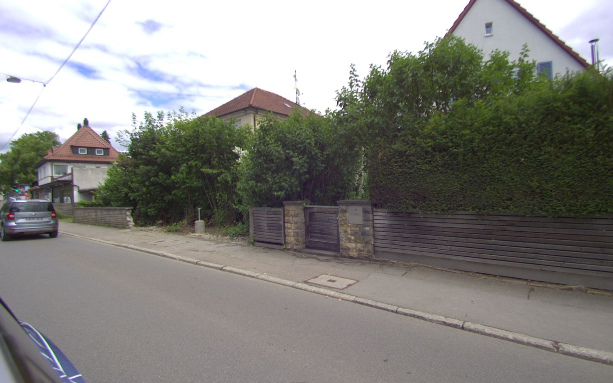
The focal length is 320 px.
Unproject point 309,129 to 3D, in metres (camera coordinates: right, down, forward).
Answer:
(0.19, -1.47, 7.93)

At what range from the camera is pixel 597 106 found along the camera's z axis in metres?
4.45

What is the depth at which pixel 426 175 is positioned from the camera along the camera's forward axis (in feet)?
19.2

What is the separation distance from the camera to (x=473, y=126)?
5481mm

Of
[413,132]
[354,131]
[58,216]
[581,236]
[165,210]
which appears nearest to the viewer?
[581,236]

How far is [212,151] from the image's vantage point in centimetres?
1398

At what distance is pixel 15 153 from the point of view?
176 feet

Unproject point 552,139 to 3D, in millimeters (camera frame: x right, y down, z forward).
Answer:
(3721, -728, 4730)

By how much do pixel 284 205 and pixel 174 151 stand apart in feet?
36.1

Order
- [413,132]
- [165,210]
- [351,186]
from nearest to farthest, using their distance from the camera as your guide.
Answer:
[413,132] → [351,186] → [165,210]

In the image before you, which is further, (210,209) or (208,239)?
(210,209)

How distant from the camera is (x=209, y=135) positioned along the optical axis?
13520 millimetres

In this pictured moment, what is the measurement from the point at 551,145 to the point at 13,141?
8649 cm

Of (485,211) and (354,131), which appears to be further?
(354,131)

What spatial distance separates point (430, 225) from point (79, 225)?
20.1 meters

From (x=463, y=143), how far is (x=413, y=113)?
1351 millimetres

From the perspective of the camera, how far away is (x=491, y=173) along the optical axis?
5193 mm

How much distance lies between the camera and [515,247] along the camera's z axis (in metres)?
5.04

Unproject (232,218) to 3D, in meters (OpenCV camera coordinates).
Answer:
(-3.13, 1.24, 14.38)

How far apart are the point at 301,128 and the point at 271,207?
2.19 metres

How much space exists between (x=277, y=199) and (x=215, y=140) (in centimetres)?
572

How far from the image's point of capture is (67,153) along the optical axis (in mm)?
43065

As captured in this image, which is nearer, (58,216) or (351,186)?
(351,186)
